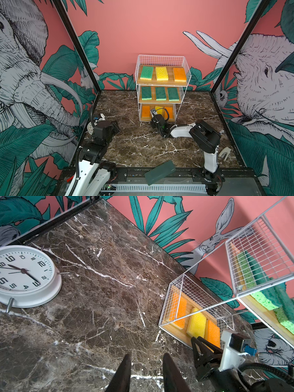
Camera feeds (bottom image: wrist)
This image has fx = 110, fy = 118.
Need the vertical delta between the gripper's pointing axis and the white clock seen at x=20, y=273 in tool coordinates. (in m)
Move 0.022 metres up.
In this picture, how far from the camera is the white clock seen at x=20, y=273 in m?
Roughly 0.221 metres from the viewpoint.
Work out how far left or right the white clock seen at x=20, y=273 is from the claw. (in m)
Something like 0.241 metres to the left.
